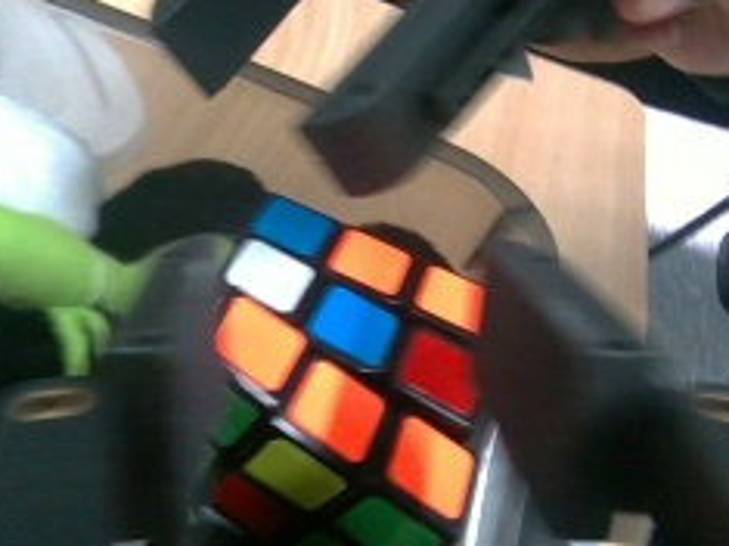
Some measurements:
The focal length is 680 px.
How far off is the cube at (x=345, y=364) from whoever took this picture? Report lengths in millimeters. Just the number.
120

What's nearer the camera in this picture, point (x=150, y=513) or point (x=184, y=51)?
point (x=150, y=513)

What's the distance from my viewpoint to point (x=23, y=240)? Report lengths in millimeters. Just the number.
116

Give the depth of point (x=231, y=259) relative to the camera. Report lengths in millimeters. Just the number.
128

